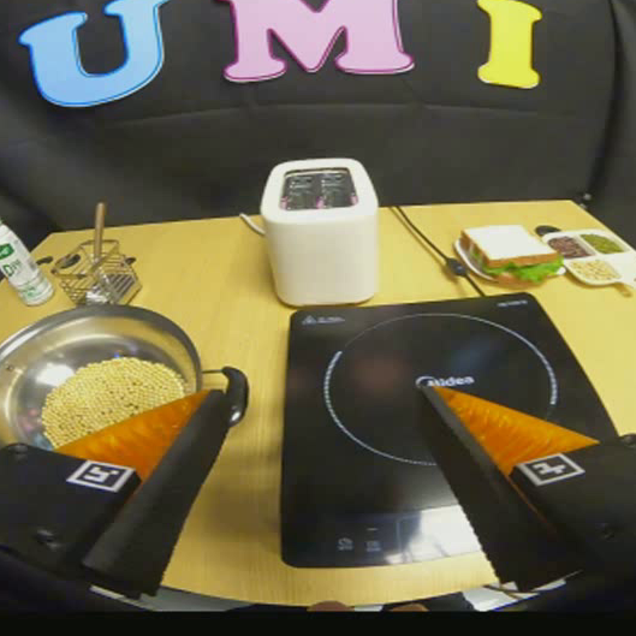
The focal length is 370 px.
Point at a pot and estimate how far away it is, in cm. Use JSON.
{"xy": [100, 332], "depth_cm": 40.0}
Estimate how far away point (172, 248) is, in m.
0.673
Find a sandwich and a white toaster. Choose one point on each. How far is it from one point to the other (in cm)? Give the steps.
Sandwich: at (505, 251), depth ~ 46.0 cm
White toaster: at (319, 191), depth ~ 42.6 cm
Gap across the image ~ 27.2 cm
Depth gap = 46.0 - 42.6 = 3.4 cm
Straight-line distance = sqrt(gap across the image**2 + depth gap**2) = sqrt(27.2**2 + 3.4**2) = 27.4 cm
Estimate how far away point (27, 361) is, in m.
0.342
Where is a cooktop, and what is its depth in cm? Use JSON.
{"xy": [372, 512], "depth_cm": 19.0}
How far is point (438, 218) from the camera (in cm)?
66.3
